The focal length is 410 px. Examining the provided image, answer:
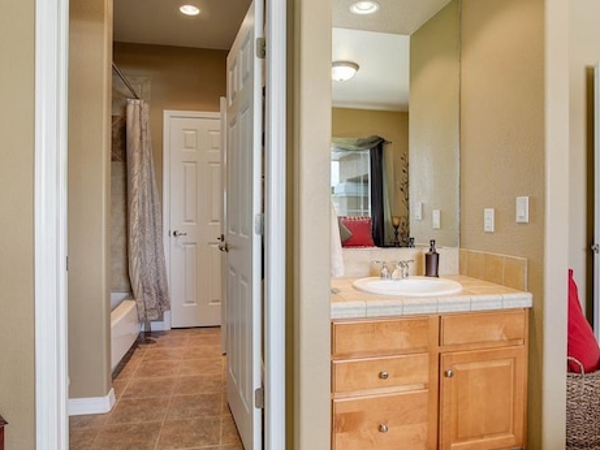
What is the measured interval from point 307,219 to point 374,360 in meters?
0.64

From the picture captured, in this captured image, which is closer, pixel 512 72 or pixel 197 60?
pixel 512 72

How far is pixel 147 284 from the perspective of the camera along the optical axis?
3.74 metres

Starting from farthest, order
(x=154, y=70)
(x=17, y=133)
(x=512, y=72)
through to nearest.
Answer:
(x=154, y=70)
(x=512, y=72)
(x=17, y=133)

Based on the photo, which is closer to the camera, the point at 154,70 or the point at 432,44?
the point at 432,44

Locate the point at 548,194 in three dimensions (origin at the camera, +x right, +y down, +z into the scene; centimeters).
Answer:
(107, -13, 173)

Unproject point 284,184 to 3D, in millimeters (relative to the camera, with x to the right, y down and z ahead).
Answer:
(-62, -171, 1699)

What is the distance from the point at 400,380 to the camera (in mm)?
1700

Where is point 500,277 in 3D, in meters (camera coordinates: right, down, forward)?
(0.99, 0.26, 1.99)

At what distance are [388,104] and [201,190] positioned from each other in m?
2.45

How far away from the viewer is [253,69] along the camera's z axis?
1798 mm

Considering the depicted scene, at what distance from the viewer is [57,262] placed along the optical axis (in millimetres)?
1610

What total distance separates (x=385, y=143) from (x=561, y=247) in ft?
3.39

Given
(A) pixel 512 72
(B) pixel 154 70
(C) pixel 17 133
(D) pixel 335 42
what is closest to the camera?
(C) pixel 17 133

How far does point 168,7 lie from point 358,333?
9.91ft

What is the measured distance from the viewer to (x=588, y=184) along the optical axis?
2489 millimetres

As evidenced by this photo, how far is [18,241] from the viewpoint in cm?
157

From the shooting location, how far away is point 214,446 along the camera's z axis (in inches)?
83.7

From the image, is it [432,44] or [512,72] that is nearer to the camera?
[512,72]

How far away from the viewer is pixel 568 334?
1957mm

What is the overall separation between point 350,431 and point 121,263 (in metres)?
2.92

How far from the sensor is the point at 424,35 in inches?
91.7

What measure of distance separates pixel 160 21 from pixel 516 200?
3231 millimetres
